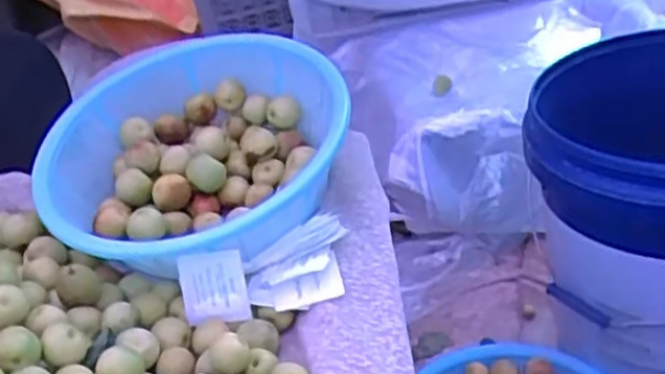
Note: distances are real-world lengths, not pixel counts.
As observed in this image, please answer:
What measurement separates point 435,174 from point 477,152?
0.265 ft

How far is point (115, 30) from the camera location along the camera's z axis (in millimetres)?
1567

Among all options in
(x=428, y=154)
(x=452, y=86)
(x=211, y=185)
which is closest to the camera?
(x=211, y=185)

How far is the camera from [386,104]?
124.6 cm

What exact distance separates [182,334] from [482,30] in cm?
95.0

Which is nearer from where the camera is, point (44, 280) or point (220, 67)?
point (44, 280)

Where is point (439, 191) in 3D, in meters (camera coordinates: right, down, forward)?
(0.156, 0.007, 1.145)

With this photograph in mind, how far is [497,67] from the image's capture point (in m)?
1.28

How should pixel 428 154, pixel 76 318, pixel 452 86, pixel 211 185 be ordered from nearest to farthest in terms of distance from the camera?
pixel 76 318
pixel 211 185
pixel 428 154
pixel 452 86

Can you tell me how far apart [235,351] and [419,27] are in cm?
93.6

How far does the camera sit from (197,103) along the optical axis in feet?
2.49

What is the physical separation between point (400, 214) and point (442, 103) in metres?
0.20

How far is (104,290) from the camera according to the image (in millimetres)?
617

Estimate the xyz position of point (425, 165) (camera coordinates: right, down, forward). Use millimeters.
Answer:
(132, -30, 1124)

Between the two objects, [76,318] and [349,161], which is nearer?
[76,318]

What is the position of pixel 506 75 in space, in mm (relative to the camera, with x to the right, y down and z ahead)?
(282, -180, 1282)

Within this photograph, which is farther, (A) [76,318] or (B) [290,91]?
(B) [290,91]

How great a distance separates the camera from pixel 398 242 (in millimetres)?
1279

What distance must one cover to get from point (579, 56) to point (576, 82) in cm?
3.3

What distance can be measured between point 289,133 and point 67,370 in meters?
0.30

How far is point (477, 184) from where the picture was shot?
46.37 inches

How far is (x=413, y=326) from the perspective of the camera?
44.68 inches

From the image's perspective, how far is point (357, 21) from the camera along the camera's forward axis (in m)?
1.35
